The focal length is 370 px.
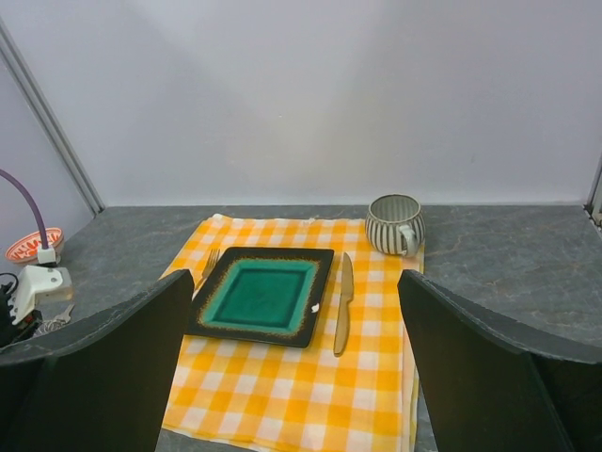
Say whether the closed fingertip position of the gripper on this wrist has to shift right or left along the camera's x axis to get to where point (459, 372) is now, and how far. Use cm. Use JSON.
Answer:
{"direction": "right", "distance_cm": 4.4}

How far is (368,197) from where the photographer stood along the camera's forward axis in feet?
2.631

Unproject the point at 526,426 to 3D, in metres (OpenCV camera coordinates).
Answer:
(0.042, 0.037, 0.068)

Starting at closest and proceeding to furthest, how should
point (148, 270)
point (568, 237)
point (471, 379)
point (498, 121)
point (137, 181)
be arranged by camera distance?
point (471, 379) < point (568, 237) < point (498, 121) < point (148, 270) < point (137, 181)

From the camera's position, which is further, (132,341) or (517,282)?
(517,282)

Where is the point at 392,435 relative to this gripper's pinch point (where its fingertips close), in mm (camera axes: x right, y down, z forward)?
(100, 198, 235)

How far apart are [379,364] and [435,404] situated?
0.372 metres

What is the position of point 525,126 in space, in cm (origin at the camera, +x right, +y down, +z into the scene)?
(39.6, -17.6, 63.9)

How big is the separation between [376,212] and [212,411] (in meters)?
0.395

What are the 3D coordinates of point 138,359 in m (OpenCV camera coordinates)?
(-0.044, 0.036, 0.101)

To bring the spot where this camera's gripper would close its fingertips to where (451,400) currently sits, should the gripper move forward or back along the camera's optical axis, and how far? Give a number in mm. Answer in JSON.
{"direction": "back", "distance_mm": 49}

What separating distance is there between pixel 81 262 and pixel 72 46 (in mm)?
467

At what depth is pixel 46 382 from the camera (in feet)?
0.210

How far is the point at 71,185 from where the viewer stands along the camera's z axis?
984 mm

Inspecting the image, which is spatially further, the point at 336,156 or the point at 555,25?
the point at 336,156

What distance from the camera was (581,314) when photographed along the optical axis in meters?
0.468

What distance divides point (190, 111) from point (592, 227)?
0.789 metres

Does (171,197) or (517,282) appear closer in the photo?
(517,282)

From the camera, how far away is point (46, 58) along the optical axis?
82.3 centimetres

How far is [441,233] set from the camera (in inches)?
25.85

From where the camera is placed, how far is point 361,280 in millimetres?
589

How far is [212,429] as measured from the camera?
0.425 m

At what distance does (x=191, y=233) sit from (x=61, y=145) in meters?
0.450

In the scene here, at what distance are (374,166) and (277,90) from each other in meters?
0.248

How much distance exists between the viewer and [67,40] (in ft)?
2.564

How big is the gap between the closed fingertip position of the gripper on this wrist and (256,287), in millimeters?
472

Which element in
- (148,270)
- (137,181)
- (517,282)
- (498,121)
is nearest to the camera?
(517,282)
